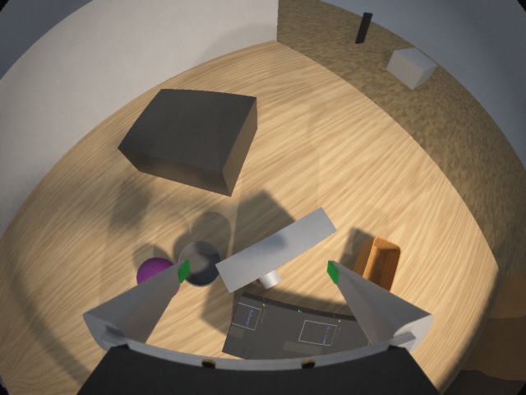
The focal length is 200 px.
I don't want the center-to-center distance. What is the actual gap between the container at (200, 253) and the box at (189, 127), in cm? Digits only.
8.5
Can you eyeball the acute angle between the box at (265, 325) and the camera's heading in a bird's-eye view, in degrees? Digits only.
74
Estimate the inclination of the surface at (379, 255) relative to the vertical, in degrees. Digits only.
90
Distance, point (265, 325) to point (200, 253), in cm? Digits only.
14.7
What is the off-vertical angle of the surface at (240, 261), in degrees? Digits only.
90
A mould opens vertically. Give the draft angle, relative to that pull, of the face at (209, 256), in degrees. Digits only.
90
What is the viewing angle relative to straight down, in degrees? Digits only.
23
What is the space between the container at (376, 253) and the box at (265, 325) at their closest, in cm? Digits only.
3.7
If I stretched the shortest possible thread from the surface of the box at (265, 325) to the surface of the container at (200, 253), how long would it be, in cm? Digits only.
3.7
